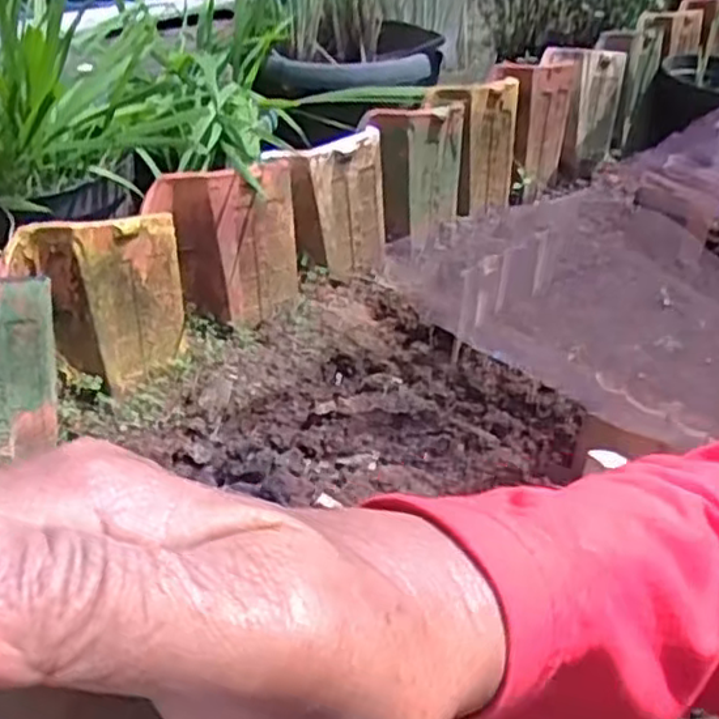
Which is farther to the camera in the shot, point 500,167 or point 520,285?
point 500,167

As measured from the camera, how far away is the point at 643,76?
1683 millimetres

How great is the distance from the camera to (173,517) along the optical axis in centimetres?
13.4

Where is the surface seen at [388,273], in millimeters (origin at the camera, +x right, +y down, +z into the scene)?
(46, -134, 1285)

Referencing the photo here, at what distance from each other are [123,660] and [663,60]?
1904 millimetres

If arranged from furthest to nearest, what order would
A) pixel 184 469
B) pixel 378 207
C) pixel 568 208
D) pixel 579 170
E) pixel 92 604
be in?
pixel 579 170, pixel 568 208, pixel 378 207, pixel 184 469, pixel 92 604

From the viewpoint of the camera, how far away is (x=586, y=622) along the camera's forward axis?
191 millimetres

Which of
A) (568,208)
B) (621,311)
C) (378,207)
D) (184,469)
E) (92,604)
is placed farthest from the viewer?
(568,208)

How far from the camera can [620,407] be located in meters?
0.83

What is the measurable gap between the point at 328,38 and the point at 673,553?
1.44 meters

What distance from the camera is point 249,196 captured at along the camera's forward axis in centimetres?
106.3

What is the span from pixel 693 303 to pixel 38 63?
906 mm

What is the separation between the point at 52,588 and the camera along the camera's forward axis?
112 millimetres

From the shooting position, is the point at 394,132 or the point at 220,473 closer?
the point at 220,473

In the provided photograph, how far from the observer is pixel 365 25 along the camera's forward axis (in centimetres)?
157.3

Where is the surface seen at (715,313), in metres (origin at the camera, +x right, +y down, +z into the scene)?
(0.498, -0.065, 1.141)

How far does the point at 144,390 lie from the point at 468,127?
706 mm

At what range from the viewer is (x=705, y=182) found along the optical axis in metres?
1.31

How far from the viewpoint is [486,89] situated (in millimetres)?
1317

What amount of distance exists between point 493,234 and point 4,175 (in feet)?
2.56

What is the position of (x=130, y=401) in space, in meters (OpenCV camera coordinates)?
(-0.278, 0.052, 0.993)
